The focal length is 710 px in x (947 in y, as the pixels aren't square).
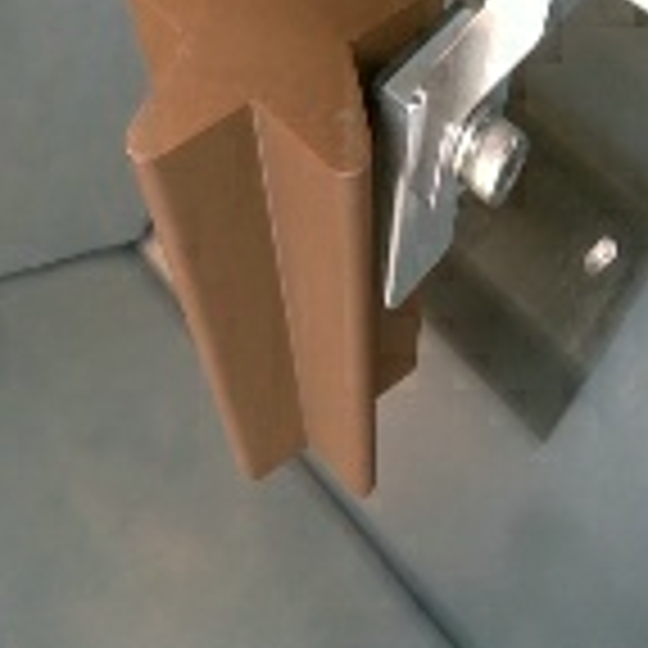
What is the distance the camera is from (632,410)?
1.248 feet

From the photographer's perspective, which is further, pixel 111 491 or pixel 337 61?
pixel 111 491

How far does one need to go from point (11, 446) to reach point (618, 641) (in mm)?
391

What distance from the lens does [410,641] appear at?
1.410 feet

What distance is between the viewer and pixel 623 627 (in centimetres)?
39.0

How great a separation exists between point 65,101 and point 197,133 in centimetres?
42.3

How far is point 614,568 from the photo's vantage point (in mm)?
390

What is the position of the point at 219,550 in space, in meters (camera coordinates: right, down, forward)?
(-0.067, 0.108, 0.450)

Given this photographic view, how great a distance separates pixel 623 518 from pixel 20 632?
1.174ft

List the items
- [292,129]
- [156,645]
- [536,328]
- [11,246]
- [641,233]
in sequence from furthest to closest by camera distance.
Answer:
[11,246] > [156,645] > [536,328] > [641,233] > [292,129]

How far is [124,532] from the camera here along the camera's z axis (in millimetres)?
455

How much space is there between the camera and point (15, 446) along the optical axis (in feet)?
1.565

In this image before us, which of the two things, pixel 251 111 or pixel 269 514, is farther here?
pixel 269 514

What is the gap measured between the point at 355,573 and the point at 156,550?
0.128 metres

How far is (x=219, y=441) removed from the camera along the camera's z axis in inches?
18.87

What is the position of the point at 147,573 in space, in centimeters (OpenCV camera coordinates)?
(-11.2, 11.8, 44.4)

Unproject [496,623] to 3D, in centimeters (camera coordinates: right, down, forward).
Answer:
(10.2, 13.3, 42.5)

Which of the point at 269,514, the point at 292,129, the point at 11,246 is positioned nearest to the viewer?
the point at 292,129

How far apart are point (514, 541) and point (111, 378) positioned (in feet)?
0.925

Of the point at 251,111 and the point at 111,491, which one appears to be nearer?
the point at 251,111

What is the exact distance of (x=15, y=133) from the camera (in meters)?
0.488

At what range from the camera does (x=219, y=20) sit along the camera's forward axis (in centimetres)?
11.9
